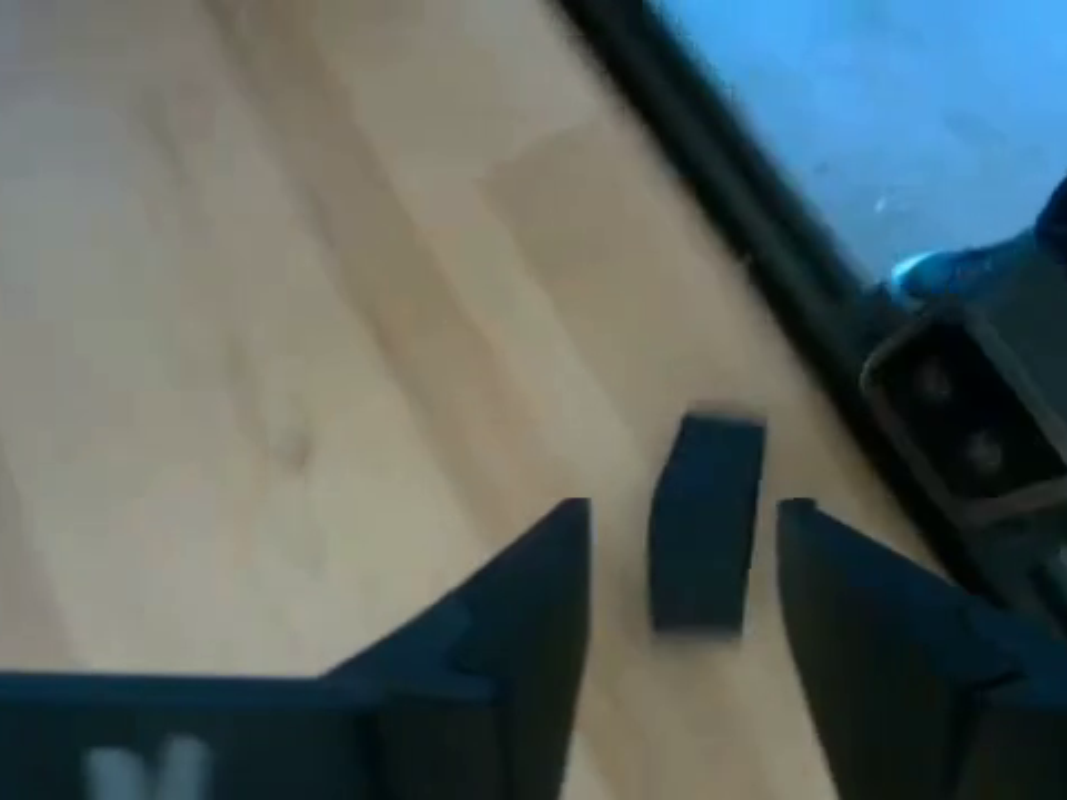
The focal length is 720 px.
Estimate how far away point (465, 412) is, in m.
0.181
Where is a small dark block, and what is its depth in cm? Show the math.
Location: (705, 496)
Opposite edges: (689, 629), (715, 417)
Size in pixels = √((715 - 689)² + (629 - 417)²) = 214 px
Actual size ≈ 4.9 cm
Distance = focal length · actual size / size in pixels = 720 · 4.9 / 214 = 16.5 cm
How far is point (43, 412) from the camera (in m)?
0.177
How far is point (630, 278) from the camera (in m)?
0.192
